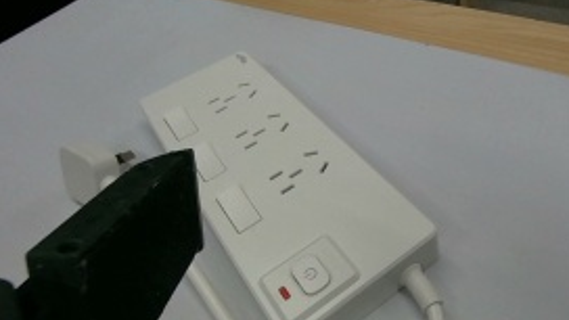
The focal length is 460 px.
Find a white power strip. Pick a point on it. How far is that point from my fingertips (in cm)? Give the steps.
Where the fingertips would meet: at (390, 164), depth: about 11.2 cm
White power strip: at (323, 235), depth: about 21.7 cm
Forward = object depth - fingertip depth = 21.7 - 11.2 = 10.5 cm
Right of the fingertips: about -2.4 cm
Down from the fingertips: about 4.0 cm
Total distance = sqrt(forward^2 + right^2 + down^2) = sqrt(10.5^2 + (-2.4)^2 + 4.0^2) = 11.5 cm
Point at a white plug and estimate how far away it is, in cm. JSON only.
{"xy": [93, 164], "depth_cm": 26.0}
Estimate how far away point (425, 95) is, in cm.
31.8
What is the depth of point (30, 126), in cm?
35.3
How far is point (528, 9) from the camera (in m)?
1.464
